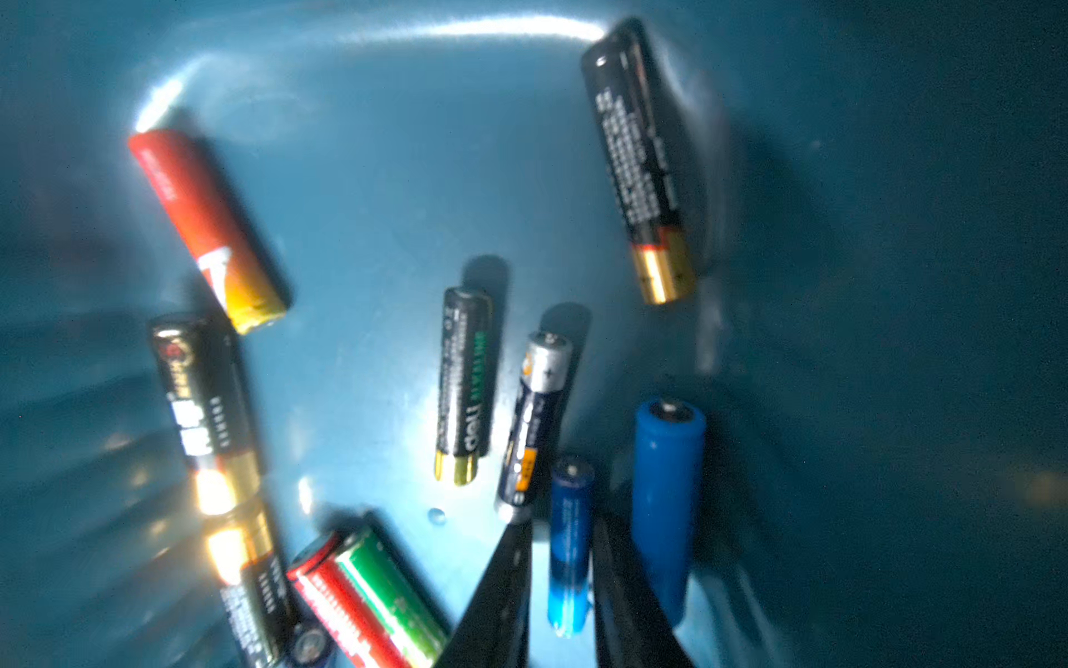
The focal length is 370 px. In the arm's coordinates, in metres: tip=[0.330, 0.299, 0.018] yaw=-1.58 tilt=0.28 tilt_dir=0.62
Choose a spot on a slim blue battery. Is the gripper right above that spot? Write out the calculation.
Slim blue battery: at (569, 555)
Where the gripper would land: (545, 542)
Offset right in the image ~ 0.007 m
Offset up in the image ~ 0.004 m
Image right, in the arm's axes = (cos(yaw), sin(yaw)) = (cos(-1.58), sin(-1.58)) = (-0.009, -1.000)
Image up, in the arm's axes = (-sin(yaw), cos(yaw)) = (1.000, -0.009)
Move = offset right * image right + offset up * image up = 0.007 * (-0.009, -1.000) + 0.004 * (1.000, -0.009) = (0.004, -0.007) m
New position = tip + move = (0.330, 0.299) + (0.004, -0.007) = (0.334, 0.292) m
Length of the move = sqrt(0.004**2 + (-0.007)**2) = 0.008 m
Lined up (within 0.02 m)? 0.008 < 0.02, so yes
